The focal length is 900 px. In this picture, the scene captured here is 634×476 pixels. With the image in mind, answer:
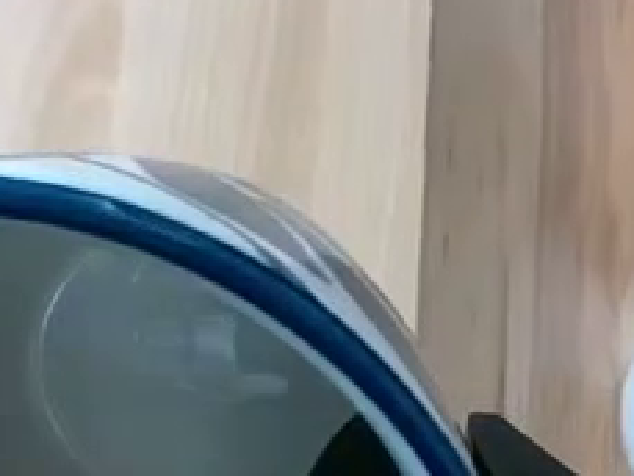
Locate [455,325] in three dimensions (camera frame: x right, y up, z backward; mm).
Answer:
(55, -35, -353)

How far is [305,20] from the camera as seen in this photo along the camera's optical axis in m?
0.358

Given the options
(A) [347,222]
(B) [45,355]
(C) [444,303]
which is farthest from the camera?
(C) [444,303]

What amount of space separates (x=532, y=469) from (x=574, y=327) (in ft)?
0.884

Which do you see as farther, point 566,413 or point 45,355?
point 566,413

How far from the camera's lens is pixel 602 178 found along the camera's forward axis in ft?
1.178

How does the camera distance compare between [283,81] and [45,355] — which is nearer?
[45,355]

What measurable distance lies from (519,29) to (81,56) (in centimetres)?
18.3

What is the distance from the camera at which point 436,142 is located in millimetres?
379

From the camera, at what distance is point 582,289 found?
1.140 ft

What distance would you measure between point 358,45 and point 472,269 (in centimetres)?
9.8

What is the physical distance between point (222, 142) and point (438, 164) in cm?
9.1

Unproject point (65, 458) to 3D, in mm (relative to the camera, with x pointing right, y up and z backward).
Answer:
(-39, -35, -140)

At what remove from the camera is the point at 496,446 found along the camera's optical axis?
93 millimetres

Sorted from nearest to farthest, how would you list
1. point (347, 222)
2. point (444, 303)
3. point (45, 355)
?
point (45, 355)
point (347, 222)
point (444, 303)

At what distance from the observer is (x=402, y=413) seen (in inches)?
2.98

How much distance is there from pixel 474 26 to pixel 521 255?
0.105 meters

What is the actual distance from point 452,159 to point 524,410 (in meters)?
0.108

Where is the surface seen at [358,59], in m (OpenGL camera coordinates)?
(0.017, 0.068, -0.349)

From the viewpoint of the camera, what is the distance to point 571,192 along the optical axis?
0.360 meters

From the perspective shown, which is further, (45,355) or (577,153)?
(577,153)

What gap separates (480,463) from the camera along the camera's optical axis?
8.6cm

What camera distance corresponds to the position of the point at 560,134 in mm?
369
